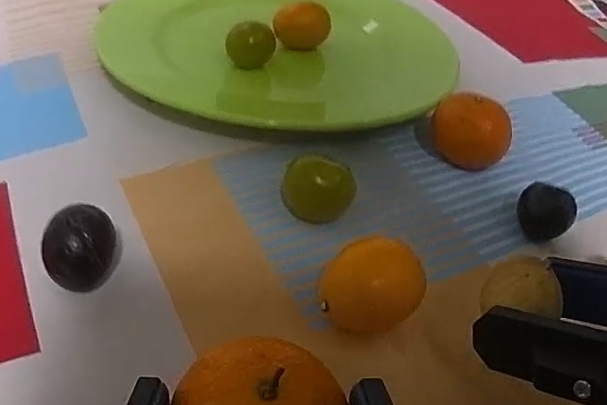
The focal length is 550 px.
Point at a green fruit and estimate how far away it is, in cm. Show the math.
Location: (317, 188)
Opposite edges: (282, 177), (352, 201)
Span in pixels = √((352 - 282)² + (201 - 177)²) = 74 px
True span ≈ 2.9 cm
Distance from the camera = focal length · true span / span in pixels = 550 · 2.9 / 74 = 21.6 cm
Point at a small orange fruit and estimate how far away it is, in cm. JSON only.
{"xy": [302, 26], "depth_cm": 30.4}
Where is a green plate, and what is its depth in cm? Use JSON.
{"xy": [387, 63], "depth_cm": 31.3}
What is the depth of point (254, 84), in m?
0.288
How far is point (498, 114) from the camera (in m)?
0.244
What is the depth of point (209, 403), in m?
0.105
